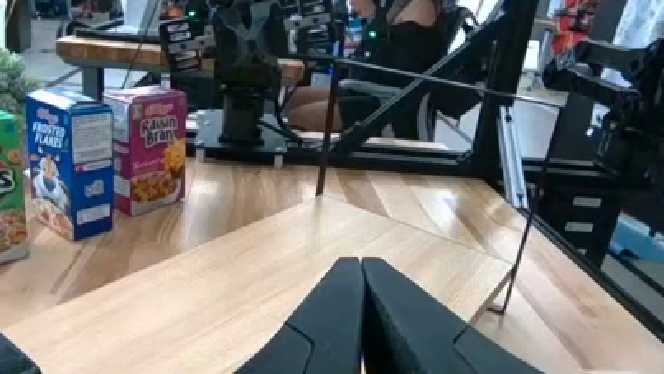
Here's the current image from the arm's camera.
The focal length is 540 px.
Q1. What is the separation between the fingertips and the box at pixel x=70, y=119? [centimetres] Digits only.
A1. 40.8

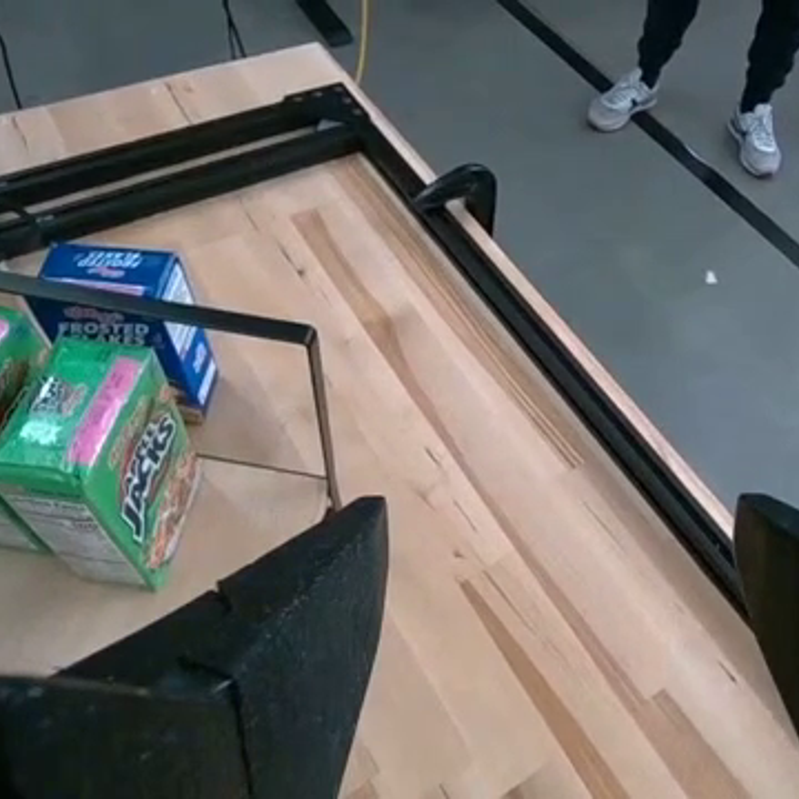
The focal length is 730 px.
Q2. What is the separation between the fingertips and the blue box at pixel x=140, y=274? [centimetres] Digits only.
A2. 37.3

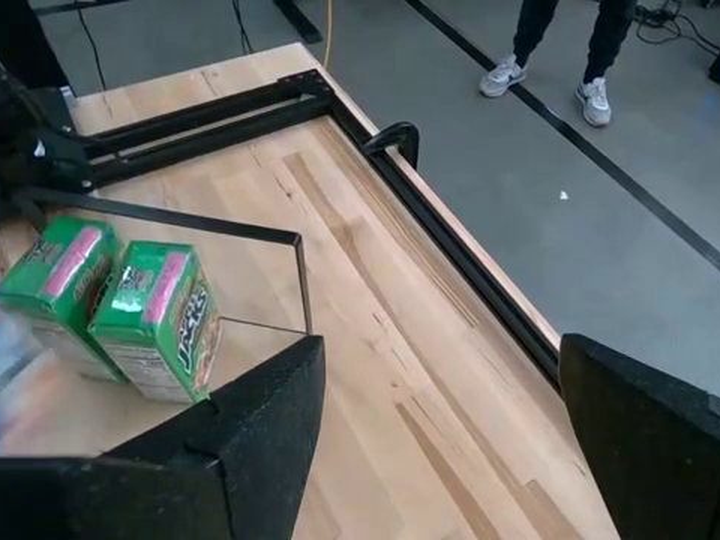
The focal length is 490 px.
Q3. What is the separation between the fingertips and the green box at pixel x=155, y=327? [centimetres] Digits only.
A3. 24.7

